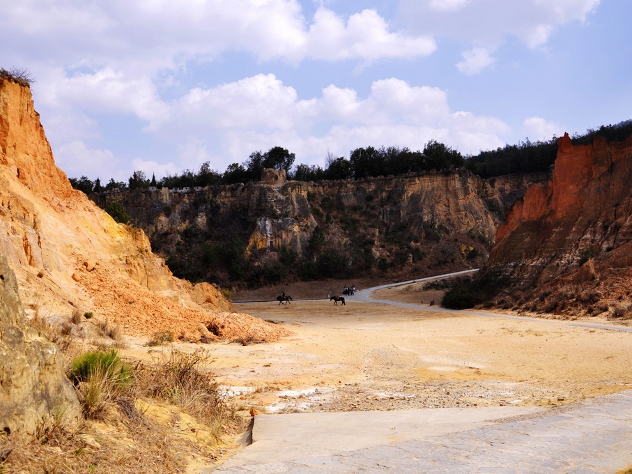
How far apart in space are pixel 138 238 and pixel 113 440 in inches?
715

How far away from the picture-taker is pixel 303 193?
66938 mm

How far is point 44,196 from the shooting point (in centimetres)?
2011

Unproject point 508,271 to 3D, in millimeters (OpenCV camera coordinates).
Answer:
(11591, 2079, 34899)

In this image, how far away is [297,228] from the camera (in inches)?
2506

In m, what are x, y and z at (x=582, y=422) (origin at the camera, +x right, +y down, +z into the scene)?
(3.59, 2.50, 7.79)

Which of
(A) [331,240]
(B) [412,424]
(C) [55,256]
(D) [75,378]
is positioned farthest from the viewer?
(A) [331,240]

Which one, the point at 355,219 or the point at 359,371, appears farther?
the point at 355,219

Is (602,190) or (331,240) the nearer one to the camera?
(602,190)

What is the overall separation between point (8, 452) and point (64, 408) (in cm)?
90

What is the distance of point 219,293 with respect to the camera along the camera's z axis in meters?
28.8

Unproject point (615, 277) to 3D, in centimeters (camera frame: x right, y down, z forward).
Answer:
(1305, 175, 2523)

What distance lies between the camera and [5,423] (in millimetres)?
4759

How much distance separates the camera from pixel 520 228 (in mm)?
37836

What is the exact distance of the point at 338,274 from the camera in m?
60.2

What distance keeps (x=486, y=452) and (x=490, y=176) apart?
251 feet

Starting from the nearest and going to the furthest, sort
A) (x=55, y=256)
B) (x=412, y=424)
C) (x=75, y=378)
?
(x=75, y=378) → (x=412, y=424) → (x=55, y=256)

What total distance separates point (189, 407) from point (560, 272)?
87.9 feet

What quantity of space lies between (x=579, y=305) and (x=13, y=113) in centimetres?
2345

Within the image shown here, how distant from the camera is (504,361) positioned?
1551 cm

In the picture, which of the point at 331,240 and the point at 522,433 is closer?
the point at 522,433

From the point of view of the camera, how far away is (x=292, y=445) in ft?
22.3

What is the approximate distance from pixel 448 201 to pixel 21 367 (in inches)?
2640
